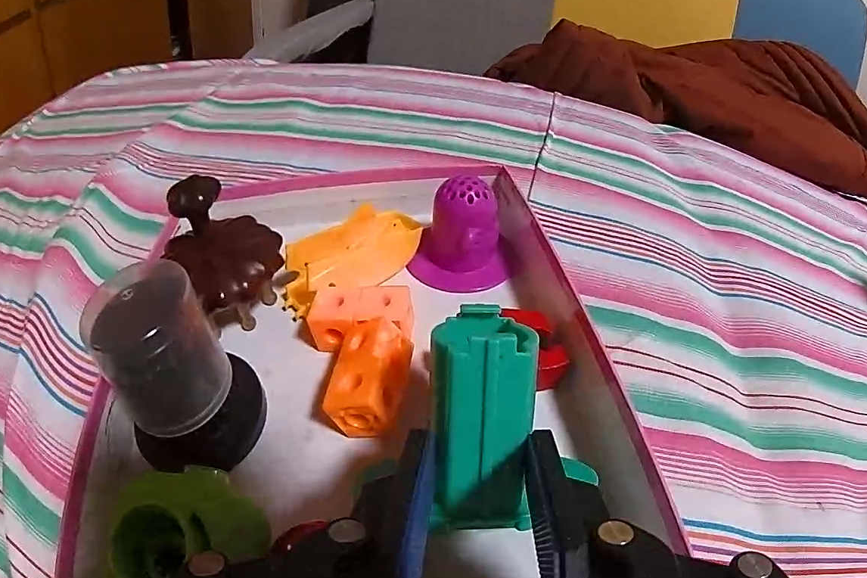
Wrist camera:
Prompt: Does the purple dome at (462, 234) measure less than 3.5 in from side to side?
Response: yes

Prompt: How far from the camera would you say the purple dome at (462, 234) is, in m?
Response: 0.211

